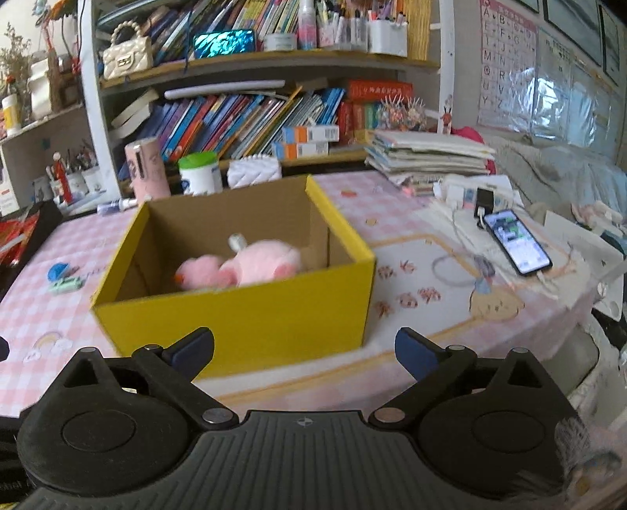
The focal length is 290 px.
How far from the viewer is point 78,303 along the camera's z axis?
0.366 metres

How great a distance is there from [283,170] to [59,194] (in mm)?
767

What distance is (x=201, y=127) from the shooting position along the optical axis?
0.695 meters

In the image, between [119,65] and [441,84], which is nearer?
[119,65]

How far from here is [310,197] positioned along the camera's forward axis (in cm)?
41.8

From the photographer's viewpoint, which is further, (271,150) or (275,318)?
(271,150)

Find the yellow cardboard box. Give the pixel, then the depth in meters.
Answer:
(250, 318), 0.235 meters

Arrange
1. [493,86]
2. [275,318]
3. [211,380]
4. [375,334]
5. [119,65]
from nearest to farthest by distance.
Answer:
[275,318] < [211,380] < [375,334] < [119,65] < [493,86]

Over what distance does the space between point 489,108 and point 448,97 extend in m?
0.623

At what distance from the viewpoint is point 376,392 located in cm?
26.2

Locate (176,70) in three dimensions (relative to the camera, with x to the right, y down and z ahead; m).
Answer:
(-0.298, -0.451, 0.539)

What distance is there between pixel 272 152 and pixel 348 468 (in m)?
0.798

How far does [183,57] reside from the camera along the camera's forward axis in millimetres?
565

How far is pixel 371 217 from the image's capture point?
55.2 centimetres

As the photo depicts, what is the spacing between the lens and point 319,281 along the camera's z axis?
23.0cm

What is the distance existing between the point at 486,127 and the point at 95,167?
163.3 cm

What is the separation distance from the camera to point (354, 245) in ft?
0.872

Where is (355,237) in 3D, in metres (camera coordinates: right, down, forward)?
(0.049, -0.021, 0.264)
